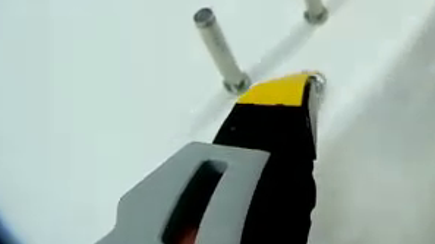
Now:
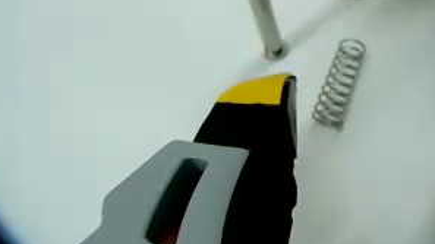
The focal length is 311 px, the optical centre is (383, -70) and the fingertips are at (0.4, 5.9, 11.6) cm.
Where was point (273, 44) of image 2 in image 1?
[233, 78]
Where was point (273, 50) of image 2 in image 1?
[234, 84]
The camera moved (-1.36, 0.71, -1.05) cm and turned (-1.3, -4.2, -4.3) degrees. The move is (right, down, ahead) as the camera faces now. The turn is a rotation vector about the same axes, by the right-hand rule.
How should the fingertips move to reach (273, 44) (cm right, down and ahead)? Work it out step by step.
Same point in image 1: (233, 78)
Lens distortion: too large to triangulate
Depth by eye ≈ 16.3 cm
Right of the camera ≈ -6.4 cm
Down from the camera ≈ 6.6 cm
From the fingertips = (right, down, depth) - fingertips = (-6.4, 6.6, 16.3) - (0.4, 5.9, 11.6) = (-6.8, 0.7, 4.7) cm
Is that point where the fingertips would close? no
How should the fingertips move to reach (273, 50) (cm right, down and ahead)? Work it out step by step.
Same point in image 1: (234, 84)
Lens distortion: too large to triangulate
Depth by eye ≈ 16.4 cm
Right of the camera ≈ -6.5 cm
Down from the camera ≈ 7.0 cm
From the fingertips = (right, down, depth) - fingertips = (-6.5, 7.0, 16.4) - (0.4, 5.9, 11.6) = (-6.9, 1.1, 4.8) cm
Is that point where the fingertips would close? no
